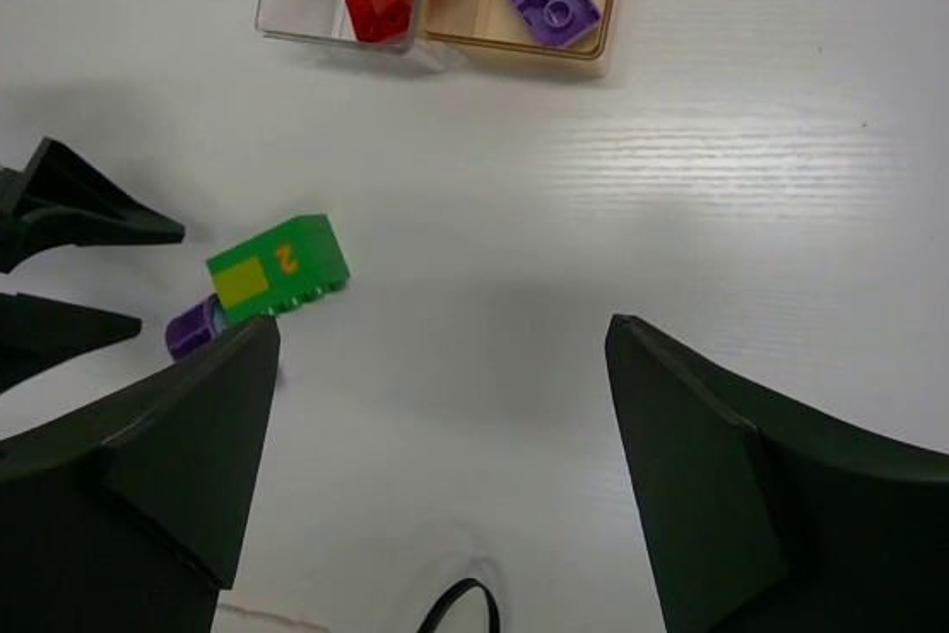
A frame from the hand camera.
### If we only count the gripper's forward direction, how far is the green lego from the fingertips? Round it.
About 14 cm.

### Lateral offset direction of the green lego relative to the TCP: left or right?
Left.

